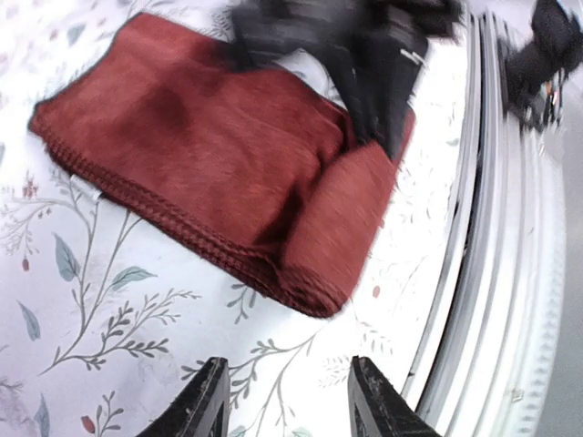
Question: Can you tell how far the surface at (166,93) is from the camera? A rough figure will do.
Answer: ~19 centimetres.

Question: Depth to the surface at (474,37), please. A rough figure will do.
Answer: ~35 centimetres.

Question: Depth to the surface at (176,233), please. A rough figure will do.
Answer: ~16 centimetres.

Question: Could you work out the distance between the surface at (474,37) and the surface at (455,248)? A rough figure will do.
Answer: ~34 centimetres.

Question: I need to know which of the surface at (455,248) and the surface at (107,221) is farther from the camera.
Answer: The surface at (455,248).

